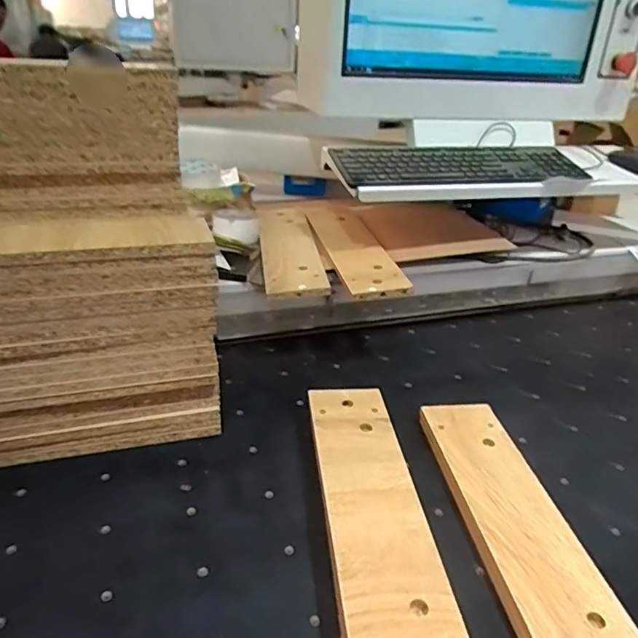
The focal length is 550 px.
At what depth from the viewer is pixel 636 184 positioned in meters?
0.906

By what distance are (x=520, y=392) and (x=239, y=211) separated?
528 millimetres

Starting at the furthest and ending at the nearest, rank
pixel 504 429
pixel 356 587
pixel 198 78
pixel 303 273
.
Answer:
pixel 198 78 → pixel 303 273 → pixel 504 429 → pixel 356 587

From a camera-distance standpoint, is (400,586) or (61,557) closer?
(400,586)

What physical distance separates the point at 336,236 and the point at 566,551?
1.843 feet

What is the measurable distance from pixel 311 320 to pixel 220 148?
0.477 meters

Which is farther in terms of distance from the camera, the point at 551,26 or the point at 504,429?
the point at 551,26

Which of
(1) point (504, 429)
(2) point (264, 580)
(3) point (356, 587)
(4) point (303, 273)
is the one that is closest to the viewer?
(3) point (356, 587)

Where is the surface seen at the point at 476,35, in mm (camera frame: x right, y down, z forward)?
(254, -457, 885)

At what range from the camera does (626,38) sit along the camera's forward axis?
0.938 m

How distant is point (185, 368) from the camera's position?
2.010 feet

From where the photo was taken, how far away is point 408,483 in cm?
54.4

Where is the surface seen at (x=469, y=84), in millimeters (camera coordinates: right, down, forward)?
(260, -405, 952)

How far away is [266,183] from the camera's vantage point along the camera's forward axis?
3.824 feet

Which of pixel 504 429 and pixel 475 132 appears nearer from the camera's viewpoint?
pixel 504 429

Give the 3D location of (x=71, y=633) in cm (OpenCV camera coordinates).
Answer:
(-19.9, 25.3, 44.2)

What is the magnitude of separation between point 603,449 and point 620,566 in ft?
0.606

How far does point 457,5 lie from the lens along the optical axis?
84.9 centimetres

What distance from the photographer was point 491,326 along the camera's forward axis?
947 mm

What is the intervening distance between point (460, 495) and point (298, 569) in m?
0.187

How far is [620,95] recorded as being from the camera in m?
1.008

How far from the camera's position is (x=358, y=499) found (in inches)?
20.68

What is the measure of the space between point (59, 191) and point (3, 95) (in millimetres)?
96
